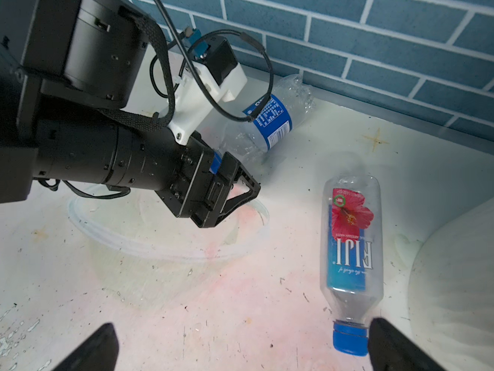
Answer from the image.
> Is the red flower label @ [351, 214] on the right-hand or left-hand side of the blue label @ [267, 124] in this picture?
Right
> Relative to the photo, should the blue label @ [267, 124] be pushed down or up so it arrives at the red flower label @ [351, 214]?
Down
